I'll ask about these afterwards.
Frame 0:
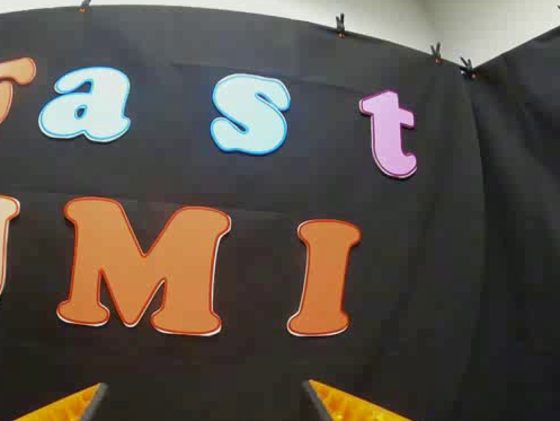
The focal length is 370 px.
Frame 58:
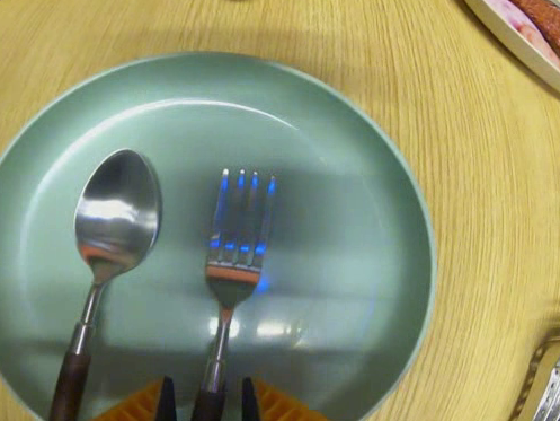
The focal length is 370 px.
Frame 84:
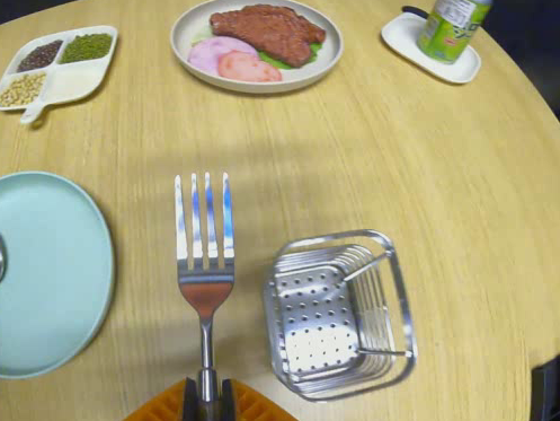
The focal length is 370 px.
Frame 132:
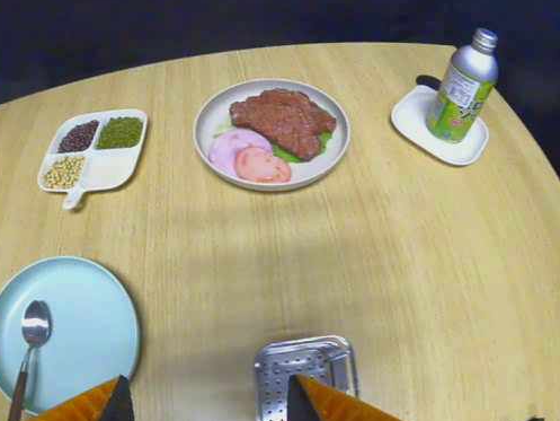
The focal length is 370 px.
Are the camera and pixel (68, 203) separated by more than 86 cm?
Nope.
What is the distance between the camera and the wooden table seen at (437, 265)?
I'd say 39.2 cm.
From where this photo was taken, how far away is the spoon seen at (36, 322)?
It's about 33.7 cm away.
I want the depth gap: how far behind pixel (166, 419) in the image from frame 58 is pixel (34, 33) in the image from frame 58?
About 9.0 cm.
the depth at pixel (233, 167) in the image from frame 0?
It's about 84.6 cm away.
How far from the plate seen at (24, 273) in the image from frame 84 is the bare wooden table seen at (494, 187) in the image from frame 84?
Best guess: 48.9 cm.
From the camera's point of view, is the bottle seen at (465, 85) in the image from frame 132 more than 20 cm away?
Yep.
